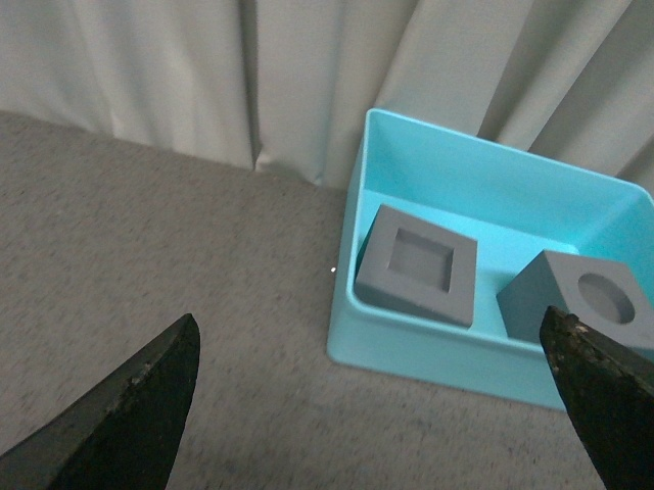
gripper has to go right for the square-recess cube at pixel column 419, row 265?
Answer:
yes
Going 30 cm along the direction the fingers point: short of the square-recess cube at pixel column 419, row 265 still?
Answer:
no
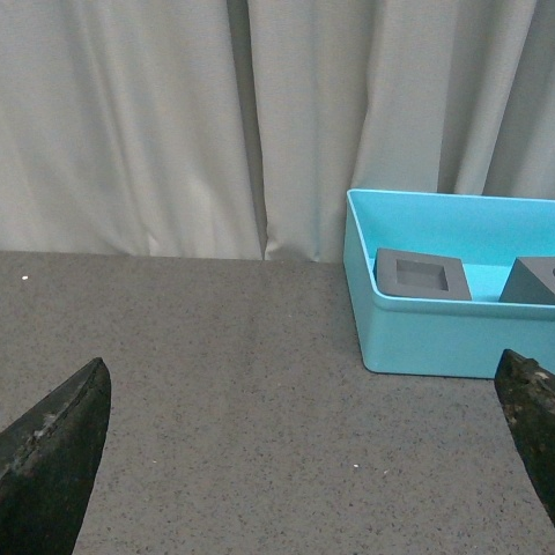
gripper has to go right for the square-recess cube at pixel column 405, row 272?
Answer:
yes
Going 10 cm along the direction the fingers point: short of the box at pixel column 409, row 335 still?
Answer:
yes
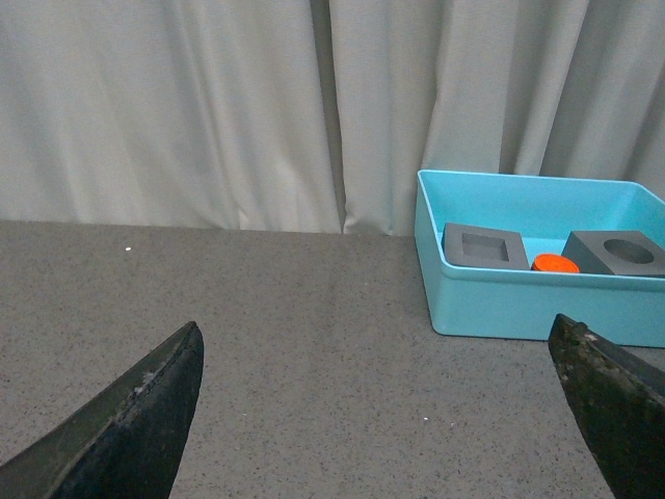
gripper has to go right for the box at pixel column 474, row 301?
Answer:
yes
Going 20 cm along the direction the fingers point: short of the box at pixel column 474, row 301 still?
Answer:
yes
